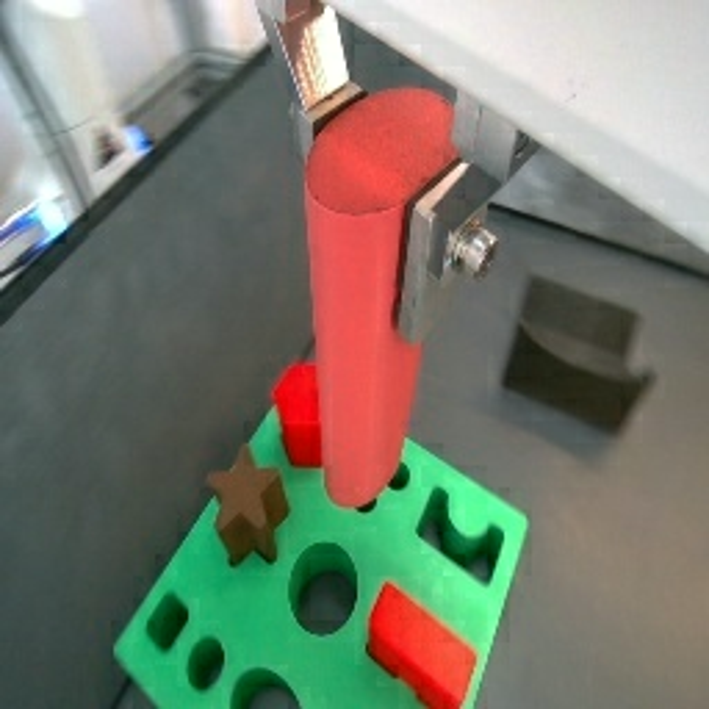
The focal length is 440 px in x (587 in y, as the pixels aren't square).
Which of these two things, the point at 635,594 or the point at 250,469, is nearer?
the point at 250,469

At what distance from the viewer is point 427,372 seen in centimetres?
48.2

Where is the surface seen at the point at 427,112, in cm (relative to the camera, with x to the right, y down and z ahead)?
(2.6, -5.9, 13.9)

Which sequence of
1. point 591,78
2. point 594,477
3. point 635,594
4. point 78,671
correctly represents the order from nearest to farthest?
point 591,78 < point 78,671 < point 635,594 < point 594,477

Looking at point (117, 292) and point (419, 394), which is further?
point (419, 394)

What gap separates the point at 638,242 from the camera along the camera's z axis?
1.802 feet

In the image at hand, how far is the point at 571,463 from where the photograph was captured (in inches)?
16.52

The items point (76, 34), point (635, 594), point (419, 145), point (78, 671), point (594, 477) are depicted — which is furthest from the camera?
point (76, 34)

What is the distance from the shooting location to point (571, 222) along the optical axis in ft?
1.883

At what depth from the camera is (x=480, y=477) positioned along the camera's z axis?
1.369 feet

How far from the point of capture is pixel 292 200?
508 mm

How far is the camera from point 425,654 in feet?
0.837

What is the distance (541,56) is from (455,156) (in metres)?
0.055

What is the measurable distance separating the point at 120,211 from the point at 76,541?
0.690ft

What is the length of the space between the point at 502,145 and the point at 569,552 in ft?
1.178

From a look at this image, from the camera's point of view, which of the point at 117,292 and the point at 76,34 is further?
the point at 76,34

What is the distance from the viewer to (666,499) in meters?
0.397

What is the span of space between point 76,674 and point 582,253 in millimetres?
633

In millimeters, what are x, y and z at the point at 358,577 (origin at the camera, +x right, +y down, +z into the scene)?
(9, 125, 329)

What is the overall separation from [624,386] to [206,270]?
0.404 m

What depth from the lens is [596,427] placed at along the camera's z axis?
0.438 meters

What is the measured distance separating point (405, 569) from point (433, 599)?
2.6cm

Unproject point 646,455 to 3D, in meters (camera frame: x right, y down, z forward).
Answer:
(0.294, 0.072, 0.420)
